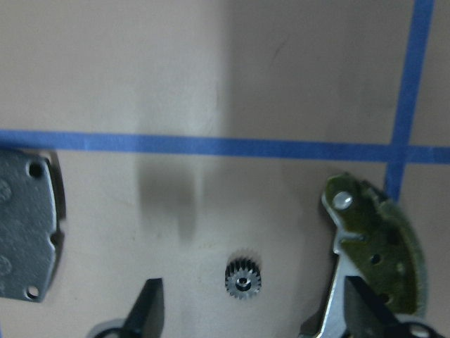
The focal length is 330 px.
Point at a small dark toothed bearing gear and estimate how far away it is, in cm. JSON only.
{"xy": [242, 276], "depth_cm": 20.6}
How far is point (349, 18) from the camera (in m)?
0.176
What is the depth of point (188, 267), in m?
0.214
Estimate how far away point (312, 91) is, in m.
0.186
